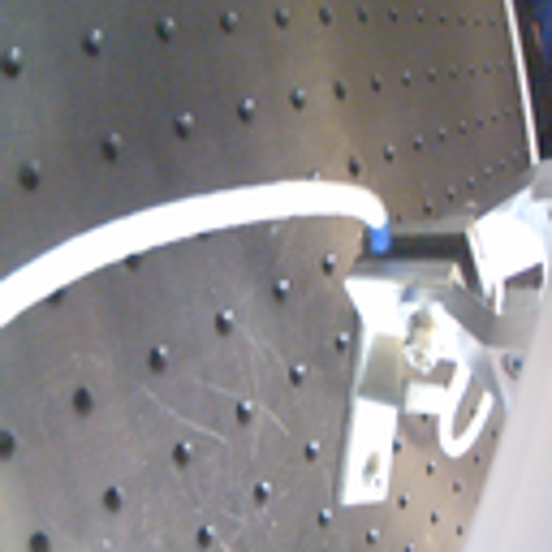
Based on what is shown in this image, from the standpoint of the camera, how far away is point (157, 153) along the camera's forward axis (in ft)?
0.437

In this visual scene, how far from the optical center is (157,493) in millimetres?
132

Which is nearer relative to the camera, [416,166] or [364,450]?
[364,450]

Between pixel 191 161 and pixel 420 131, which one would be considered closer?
pixel 191 161

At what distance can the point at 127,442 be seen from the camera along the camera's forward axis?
12.6cm

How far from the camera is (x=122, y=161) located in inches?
4.99

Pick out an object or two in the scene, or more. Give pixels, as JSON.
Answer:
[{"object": "cable", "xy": [196, 226]}]

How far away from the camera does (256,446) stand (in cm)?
15.4

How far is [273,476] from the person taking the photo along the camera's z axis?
6.26 inches

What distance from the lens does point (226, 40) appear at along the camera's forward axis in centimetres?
14.8

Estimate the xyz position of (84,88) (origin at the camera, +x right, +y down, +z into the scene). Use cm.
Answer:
(-5.4, -4.0, 11.9)

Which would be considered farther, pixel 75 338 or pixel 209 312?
pixel 209 312

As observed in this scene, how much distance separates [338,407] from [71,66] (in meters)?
0.135

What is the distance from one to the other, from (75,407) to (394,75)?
175 mm

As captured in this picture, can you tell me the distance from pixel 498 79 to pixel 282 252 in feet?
0.708

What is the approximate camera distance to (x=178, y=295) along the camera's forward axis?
138mm

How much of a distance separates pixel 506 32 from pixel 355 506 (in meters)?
0.278

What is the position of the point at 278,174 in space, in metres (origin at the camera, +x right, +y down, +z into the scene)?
(0.002, -0.027, 0.161)
